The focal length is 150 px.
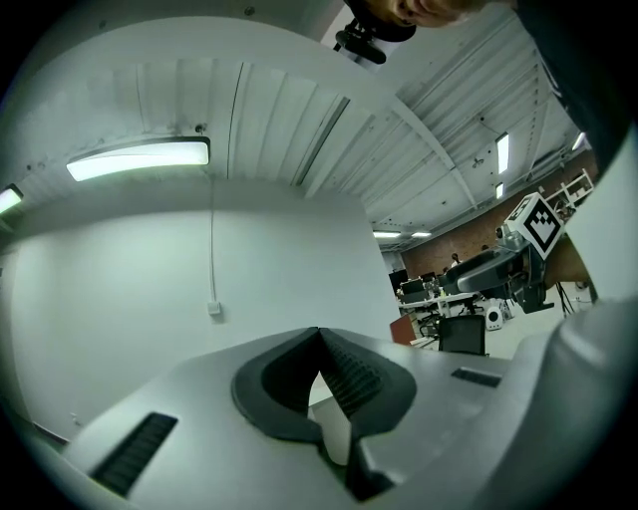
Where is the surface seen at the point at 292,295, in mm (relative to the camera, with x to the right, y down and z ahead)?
(-228, 360, 1302)

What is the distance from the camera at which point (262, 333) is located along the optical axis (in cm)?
107.3

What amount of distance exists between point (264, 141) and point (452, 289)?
421.2 cm

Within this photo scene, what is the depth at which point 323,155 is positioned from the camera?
57.04 inches

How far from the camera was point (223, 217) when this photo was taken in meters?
1.252

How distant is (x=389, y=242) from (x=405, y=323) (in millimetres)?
3534

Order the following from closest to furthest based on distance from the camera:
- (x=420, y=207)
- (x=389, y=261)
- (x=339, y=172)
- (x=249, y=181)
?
(x=249, y=181)
(x=339, y=172)
(x=420, y=207)
(x=389, y=261)

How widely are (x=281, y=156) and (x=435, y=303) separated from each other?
16.278 ft

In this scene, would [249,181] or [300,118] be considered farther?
[249,181]

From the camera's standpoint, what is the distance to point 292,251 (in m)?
1.461

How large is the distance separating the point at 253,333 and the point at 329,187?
1942 mm

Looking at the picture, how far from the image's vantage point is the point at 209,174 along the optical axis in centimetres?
127.9

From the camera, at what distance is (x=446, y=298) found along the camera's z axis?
2756mm

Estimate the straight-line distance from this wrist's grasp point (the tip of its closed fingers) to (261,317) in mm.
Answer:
1195

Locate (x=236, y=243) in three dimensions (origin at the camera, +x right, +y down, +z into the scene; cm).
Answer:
(-71.9, -10.1, 123.5)

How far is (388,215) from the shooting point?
3223mm

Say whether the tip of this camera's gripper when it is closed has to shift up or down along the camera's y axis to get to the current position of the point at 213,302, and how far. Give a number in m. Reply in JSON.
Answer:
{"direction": "down", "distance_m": 0.297}

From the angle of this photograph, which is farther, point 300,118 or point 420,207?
point 420,207

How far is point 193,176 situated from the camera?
3.970ft

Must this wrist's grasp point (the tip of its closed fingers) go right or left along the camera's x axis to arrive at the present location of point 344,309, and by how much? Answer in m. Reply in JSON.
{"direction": "right", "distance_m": 0.261}

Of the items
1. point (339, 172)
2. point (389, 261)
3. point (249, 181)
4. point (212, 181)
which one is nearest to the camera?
point (212, 181)

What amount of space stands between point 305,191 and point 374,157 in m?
0.967

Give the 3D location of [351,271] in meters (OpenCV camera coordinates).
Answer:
(0.382, 0.192, 1.710)

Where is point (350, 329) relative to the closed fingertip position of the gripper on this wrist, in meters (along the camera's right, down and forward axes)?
(0.320, 0.708, 1.322)

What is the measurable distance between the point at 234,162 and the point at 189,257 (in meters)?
1.003

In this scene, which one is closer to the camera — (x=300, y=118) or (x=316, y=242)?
(x=300, y=118)

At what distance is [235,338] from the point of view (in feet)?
3.179
